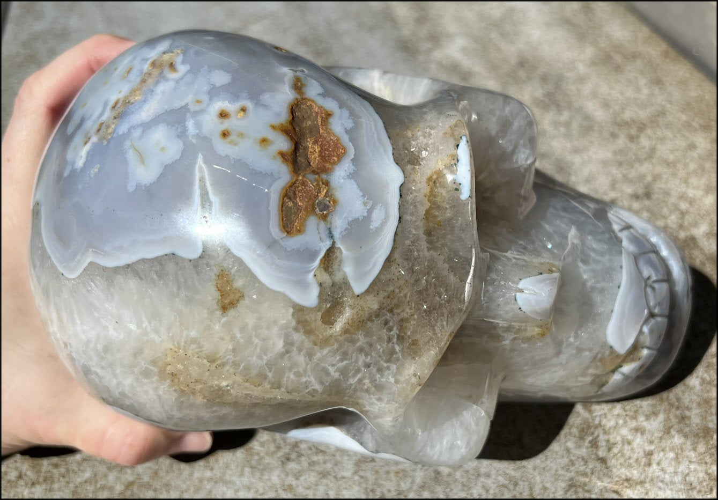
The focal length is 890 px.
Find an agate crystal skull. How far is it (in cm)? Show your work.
Pixel: (332, 252)
Opposite edges: (36, 197), (684, 322)
Span in the image = √((684 - 36)² + (322 - 197)²) = 660 px
Real span ≈ 19.0 cm
Depth = focal length × real span / span in the image = 890 × 19.0 / 660 = 25.6 cm
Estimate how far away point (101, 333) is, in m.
0.25
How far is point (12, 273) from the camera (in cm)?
35.5
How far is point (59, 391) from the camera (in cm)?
33.4
